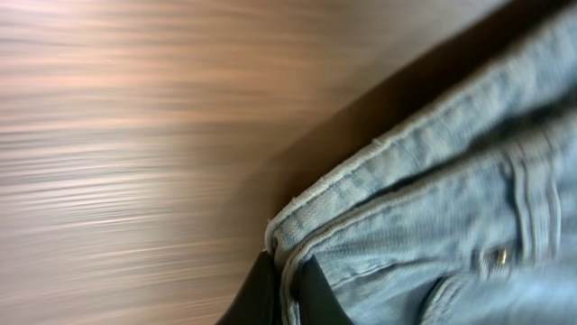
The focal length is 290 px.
what depth is the surface at (250, 140) at
Report lengths in centimeters. Format: JSON
=> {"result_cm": 8.2}
What's the range from the camera to the surface at (27, 105)? Report lengths in centimeters. Format: JSON
=> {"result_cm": 6.8}
How far from the camera would you say the surface at (234, 88) is? Report lengths in centimeters. Format: JSON
=> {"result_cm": 7.4}
